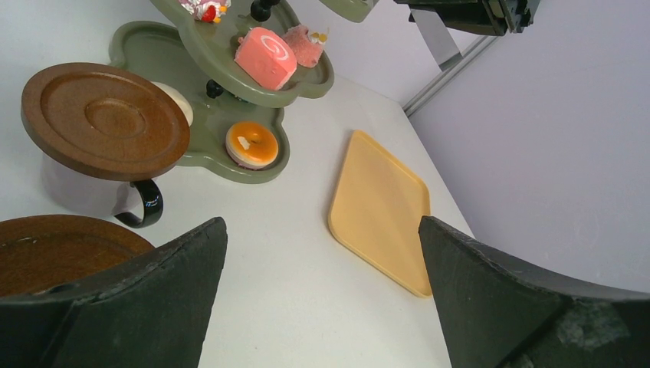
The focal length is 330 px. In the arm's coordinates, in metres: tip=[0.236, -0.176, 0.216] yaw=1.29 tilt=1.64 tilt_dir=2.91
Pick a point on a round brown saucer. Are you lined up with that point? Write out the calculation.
Round brown saucer: pixel (103, 118)
Spot straight below the gripper: (169, 351)
Gap right in the image ≈ -0.120 m
Gap up in the image ≈ 0.119 m
Image right, in the arm's axes = (cos(yaw), sin(yaw)) = (cos(1.29), sin(1.29)) = (0.277, 0.961)
Image up, in the arm's axes = (-sin(yaw), cos(yaw)) = (-0.961, 0.277)
Move = gap right × image right + gap up × image up = -0.120 × (0.277, 0.961) + 0.119 × (-0.961, 0.277) = (-0.148, -0.082) m
Target = tip + move = (0.236, -0.176) + (-0.148, -0.082) = (0.088, -0.258) m
Length of the move = √((-0.148)² + (-0.082)²) = 0.169 m
Lined up (within 0.02 m)? 0.169 ≥ 0.02, so no
